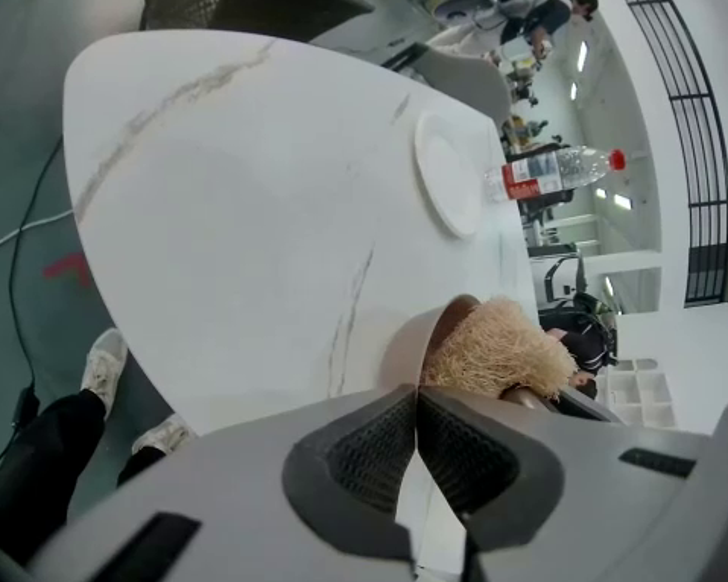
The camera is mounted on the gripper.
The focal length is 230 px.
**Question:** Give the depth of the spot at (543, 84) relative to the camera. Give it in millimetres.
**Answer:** 3051 millimetres.

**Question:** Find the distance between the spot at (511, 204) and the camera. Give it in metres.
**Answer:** 0.451 metres.

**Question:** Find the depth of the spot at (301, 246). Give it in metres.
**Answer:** 0.122 metres.

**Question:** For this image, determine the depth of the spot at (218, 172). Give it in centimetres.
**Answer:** 9.2 centimetres.

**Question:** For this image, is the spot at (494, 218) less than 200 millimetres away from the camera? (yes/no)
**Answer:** No.

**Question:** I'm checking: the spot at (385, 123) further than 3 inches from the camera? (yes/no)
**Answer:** Yes.

